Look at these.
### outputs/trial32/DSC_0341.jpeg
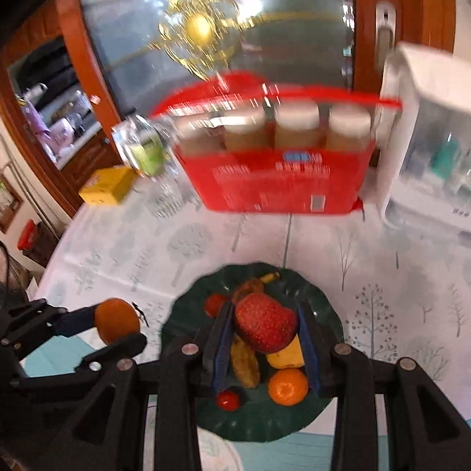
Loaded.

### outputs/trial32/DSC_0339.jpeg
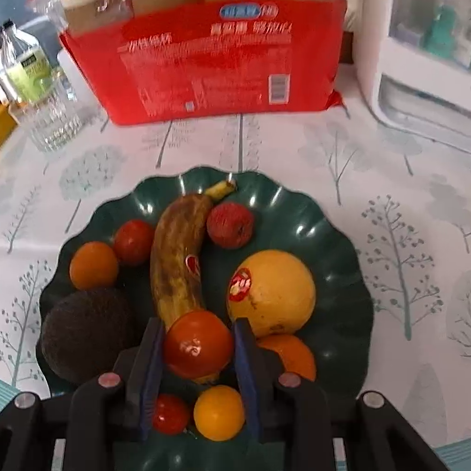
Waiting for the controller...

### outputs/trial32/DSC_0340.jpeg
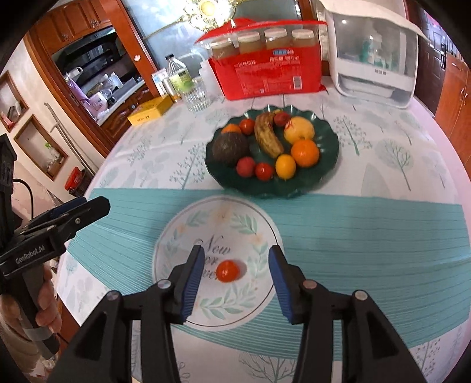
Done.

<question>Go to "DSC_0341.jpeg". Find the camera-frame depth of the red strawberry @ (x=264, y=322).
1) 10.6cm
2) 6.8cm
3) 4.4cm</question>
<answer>1) 10.6cm</answer>
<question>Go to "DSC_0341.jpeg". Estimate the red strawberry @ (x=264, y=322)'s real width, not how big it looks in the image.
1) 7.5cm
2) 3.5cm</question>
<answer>2) 3.5cm</answer>
